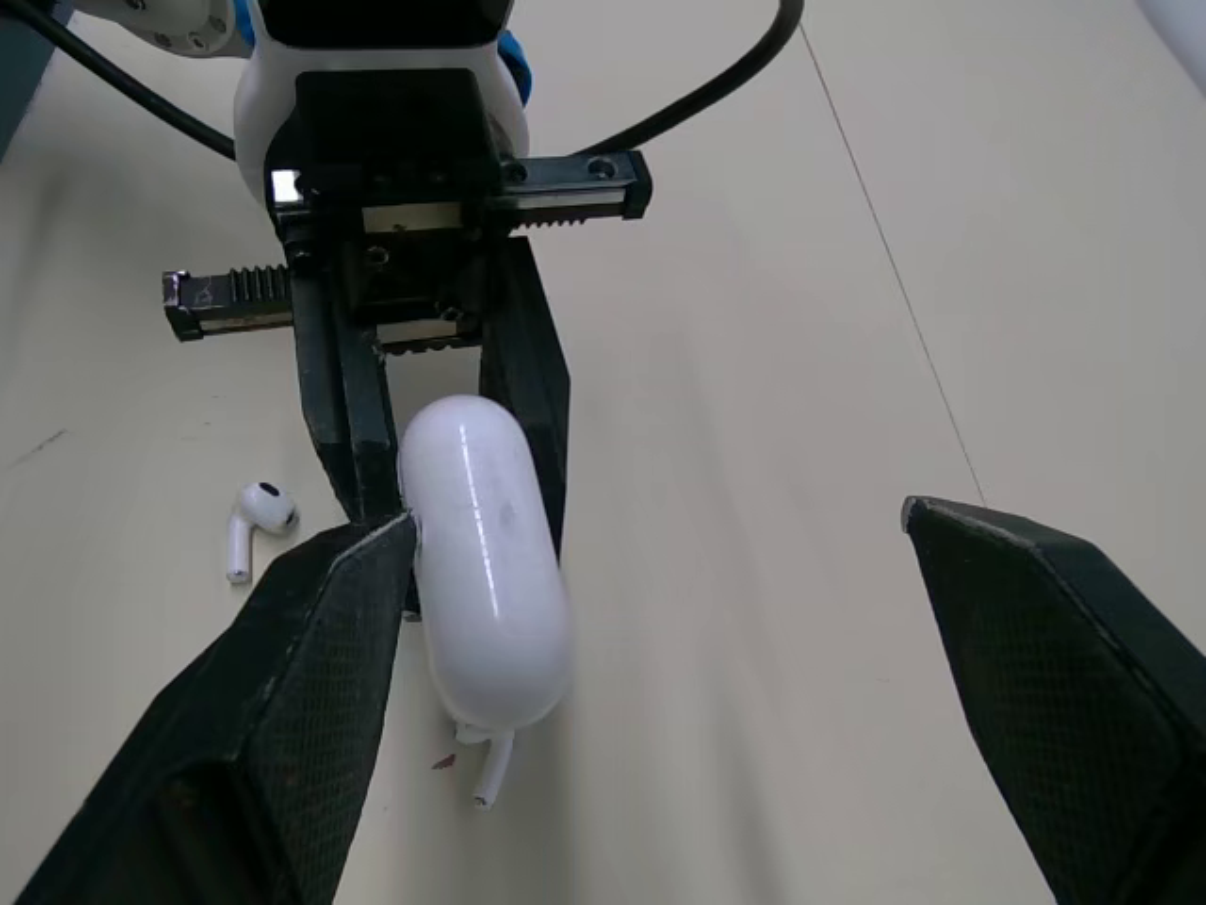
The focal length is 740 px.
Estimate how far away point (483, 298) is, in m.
0.159
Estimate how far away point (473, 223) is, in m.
0.149
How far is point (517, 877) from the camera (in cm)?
19.6
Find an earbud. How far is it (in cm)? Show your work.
Position in the image: (266, 508)
Edge pixels: (228, 555), (281, 491)
Size in pixels = √((281 − 228)² + (555 − 491)²) = 83 px
Actual size ≈ 2.3 cm
Depth = focal length × actual size / size in pixels = 740 × 2.3 / 83 = 20.5 cm
